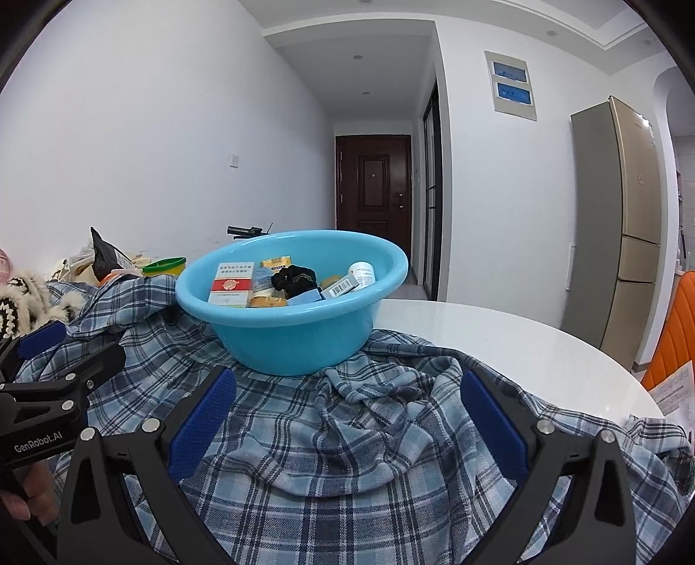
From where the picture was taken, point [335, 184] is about 357.0 centimetres away.
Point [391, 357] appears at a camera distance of 29.0 centimetres.
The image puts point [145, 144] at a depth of 60.0 centimetres.
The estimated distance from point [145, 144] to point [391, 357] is 97.3 centimetres.
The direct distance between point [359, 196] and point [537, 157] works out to 271.8 centimetres.
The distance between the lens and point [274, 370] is 25.5 centimetres.
